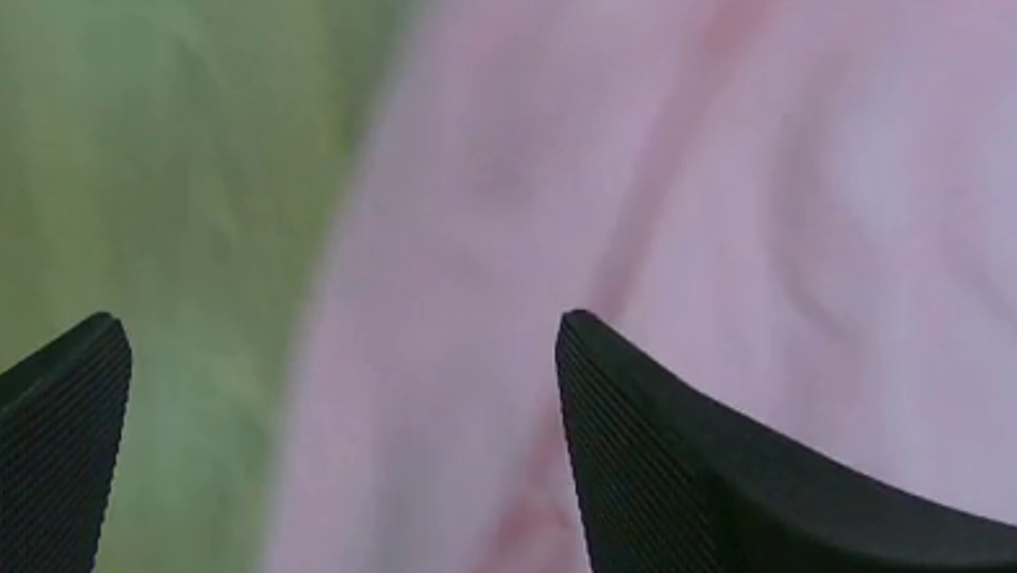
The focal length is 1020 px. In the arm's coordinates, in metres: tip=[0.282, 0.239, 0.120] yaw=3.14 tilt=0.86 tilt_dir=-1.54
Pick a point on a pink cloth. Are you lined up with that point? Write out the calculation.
Pink cloth: at (796, 78)
Spot straight below the gripper: (370, 273)
Gap right in the image ≈ 0.103 m
Gap up in the image ≈ 0.046 m
Image right, in the arm's axes = (cos(yaw), sin(yaw)) = (cos(3.14), sin(3.14)) = (-1.000, 0.002)
Image up, in the arm's axes = (-sin(yaw), cos(yaw)) = (-0.002, -1.000)
Move = gap right × image right + gap up × image up = 0.103 × (-1.000, 0.002) + 0.046 × (-0.002, -1.000) = (-0.103, -0.046) m
New position = tip + move = (0.282, 0.239) + (-0.103, -0.046) = (0.179, 0.193) m
Length of the move = √((-0.103)² + (-0.046)²) = 0.113 m
Lined up (within 0.02 m)? 0.113 ≥ 0.02, so no
